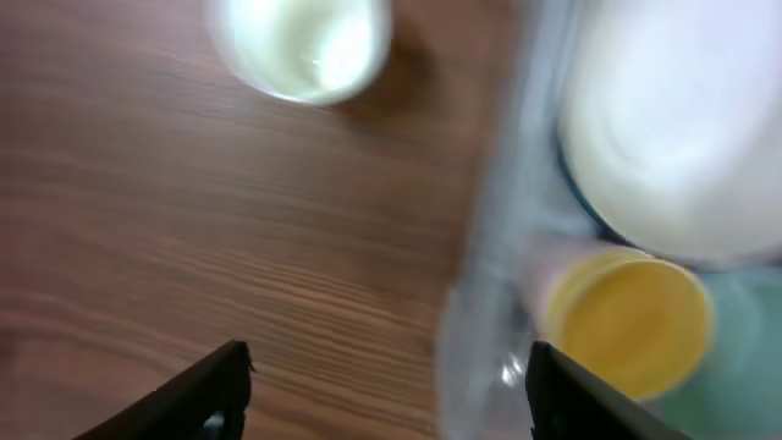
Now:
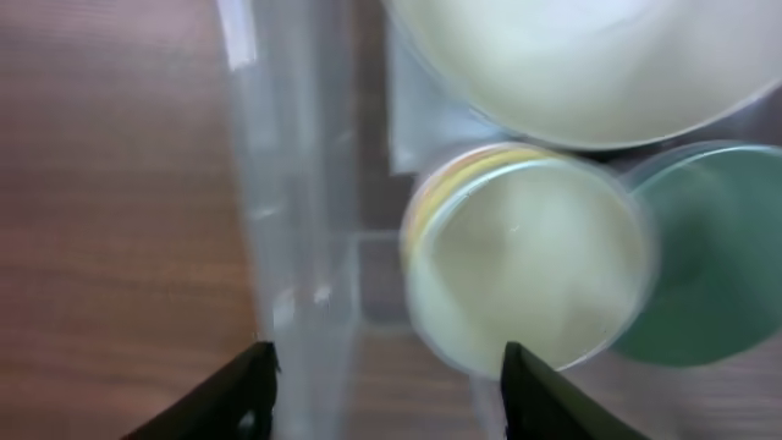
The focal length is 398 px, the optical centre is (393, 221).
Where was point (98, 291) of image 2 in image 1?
[202, 298]
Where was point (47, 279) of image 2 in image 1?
[160, 281]
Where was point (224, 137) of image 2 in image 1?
[350, 183]
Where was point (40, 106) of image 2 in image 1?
[203, 137]
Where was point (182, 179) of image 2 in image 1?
[305, 212]
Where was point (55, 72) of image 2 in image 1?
[225, 112]
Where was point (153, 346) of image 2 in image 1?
hidden
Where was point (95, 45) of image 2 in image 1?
[264, 97]
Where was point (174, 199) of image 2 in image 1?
[293, 228]
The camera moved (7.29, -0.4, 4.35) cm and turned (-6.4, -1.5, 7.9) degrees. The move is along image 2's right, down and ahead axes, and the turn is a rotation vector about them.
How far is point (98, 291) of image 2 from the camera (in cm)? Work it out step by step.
Same point in image 1: (202, 298)
Lens distortion: small
Without the rotation = (202, 298) rotated by (6.4, 1.5, -7.9) degrees = (227, 276)
Parallax in x = 227 - 98 = 129 px
Pixels from centre = 227 - 393 = -166 px
Depth = (focal length · move right - pixels from centre · move ahead) / parallax = (398 · 7.29 - (-166) · 4.35) / 129 = (2901.42 - (-722.1)) / 129 = 3623.52 / 129 = 28.1 cm
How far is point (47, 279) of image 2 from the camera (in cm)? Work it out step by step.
Same point in image 1: (160, 281)
Lens distortion: small
Without the rotation = (160, 281) rotated by (6.4, 1.5, -7.9) degrees = (184, 265)
Parallax in x = 184 - 47 = 137 px
Pixels from centre = 184 - 393 = -209 px
Depth = (focal length · move right - pixels from centre · move ahead) / parallax = (398 · 7.29 - (-209) · 4.35) / 137 = (2901.42 - (-909.15)) / 137 = 3810.57 / 137 = 27.8 cm
